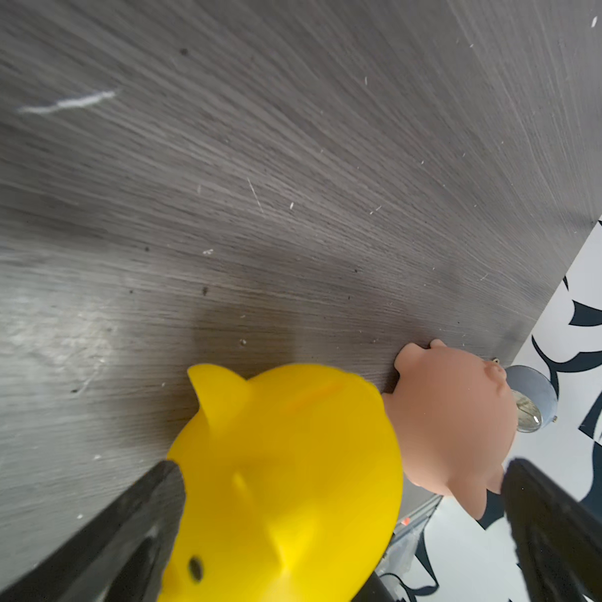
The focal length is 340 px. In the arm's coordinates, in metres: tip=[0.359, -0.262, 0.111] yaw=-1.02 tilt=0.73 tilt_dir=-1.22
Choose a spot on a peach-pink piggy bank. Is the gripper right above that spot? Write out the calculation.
Peach-pink piggy bank: at (449, 406)
Where the gripper would land: (203, 318)
Error right in the picture: about 0.138 m
Error up in the picture: about -0.118 m
Picture right, in the arm's axes = (cos(yaw), sin(yaw)) = (cos(-1.02), sin(-1.02)) = (0.523, -0.852)
Picture up, in the arm's axes = (-sin(yaw), cos(yaw)) = (0.852, 0.523)
Move = error right * picture right + error up * picture up = 0.138 * (0.523, -0.852) + (-0.118) * (0.852, 0.523) = (-0.028, -0.179) m
Target = tip + move = (0.359, -0.262) + (-0.028, -0.179) = (0.331, -0.441) m
Distance to move = sqrt((-0.028)^2 + (-0.179)^2) = 0.181 m
Lined up (within 0.02 m)? 0.181 >= 0.02, so no
